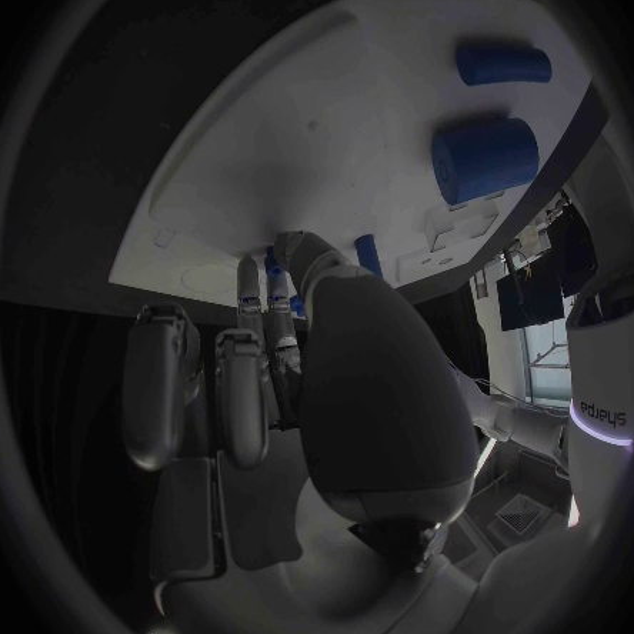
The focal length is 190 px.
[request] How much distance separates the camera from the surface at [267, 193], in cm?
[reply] 8.4
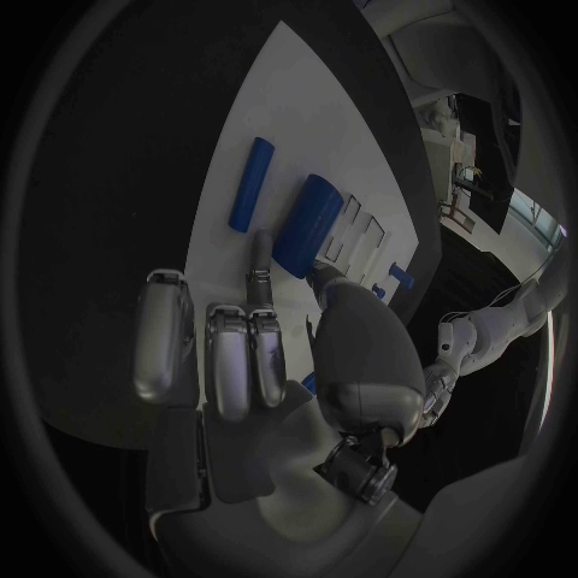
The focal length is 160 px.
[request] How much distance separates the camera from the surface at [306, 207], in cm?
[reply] 10.3
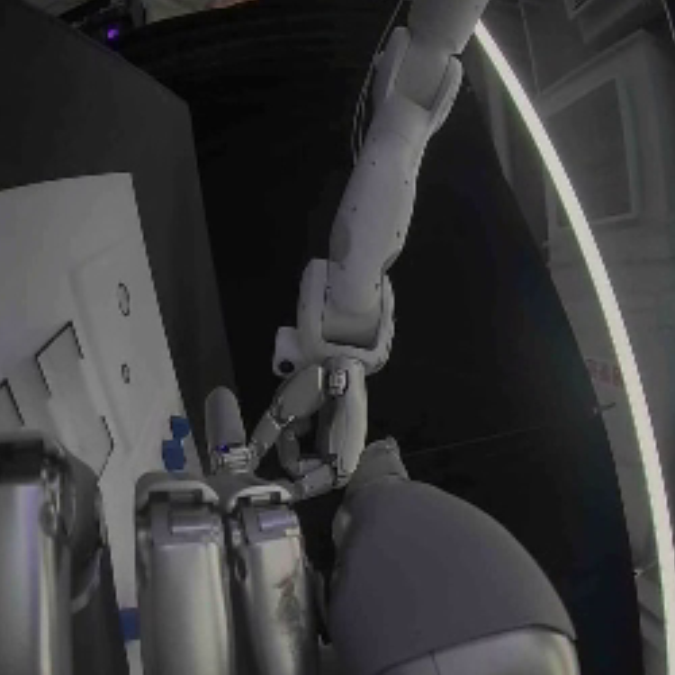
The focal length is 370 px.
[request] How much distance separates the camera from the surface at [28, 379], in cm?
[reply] 12.7
